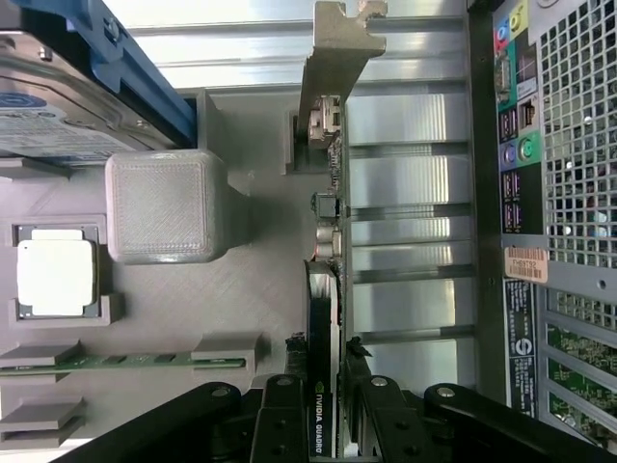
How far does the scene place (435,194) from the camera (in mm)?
246

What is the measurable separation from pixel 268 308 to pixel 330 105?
0.139m

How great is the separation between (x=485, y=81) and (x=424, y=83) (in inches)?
1.43

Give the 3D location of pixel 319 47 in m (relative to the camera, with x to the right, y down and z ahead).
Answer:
(0.003, -0.053, 0.107)

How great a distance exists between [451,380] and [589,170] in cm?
15.4

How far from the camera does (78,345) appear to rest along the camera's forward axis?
23.2cm

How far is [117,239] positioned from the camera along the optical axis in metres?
0.095

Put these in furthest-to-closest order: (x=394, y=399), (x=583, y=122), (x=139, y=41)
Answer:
1. (x=139, y=41)
2. (x=583, y=122)
3. (x=394, y=399)

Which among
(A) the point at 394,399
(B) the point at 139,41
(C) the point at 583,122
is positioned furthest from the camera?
(B) the point at 139,41

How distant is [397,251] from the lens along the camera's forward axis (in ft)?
0.810

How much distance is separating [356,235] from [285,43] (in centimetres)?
13.1

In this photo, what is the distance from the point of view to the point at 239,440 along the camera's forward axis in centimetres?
9.5

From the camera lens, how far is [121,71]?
117 mm

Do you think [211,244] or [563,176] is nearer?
[211,244]

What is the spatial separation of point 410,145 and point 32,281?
0.795ft

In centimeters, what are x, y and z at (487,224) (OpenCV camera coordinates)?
(10.9, -0.7, 22.9)

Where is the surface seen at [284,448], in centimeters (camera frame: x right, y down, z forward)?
(-0.5, 4.2, 7.5)

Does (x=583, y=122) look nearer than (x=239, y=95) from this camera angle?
Yes

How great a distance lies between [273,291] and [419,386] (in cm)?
11.6

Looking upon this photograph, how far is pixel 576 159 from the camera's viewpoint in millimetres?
167

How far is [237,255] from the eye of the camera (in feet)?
0.778

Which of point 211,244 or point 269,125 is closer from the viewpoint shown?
point 211,244

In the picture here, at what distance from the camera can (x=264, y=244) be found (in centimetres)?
23.8
